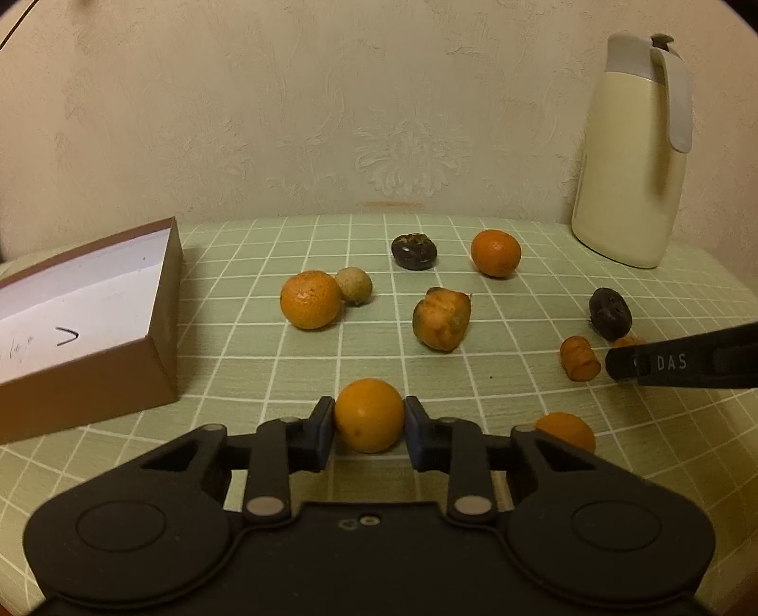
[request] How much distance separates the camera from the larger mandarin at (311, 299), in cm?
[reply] 21.4 cm
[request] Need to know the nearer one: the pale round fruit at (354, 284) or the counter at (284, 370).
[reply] the counter
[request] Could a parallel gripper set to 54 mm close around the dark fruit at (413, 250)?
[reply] yep
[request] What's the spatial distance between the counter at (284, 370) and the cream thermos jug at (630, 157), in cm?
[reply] 38.2 cm
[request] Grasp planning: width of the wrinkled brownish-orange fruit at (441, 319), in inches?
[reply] 1.4 in
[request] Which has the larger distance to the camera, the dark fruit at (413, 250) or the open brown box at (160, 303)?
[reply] the dark fruit
